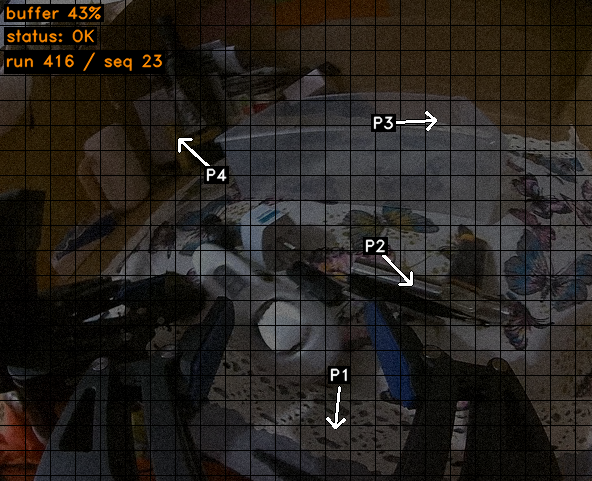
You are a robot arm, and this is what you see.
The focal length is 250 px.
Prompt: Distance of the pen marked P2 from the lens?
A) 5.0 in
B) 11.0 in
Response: A

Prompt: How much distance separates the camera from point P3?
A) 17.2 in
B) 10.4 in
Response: B

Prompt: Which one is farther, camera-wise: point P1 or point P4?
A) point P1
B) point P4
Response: B

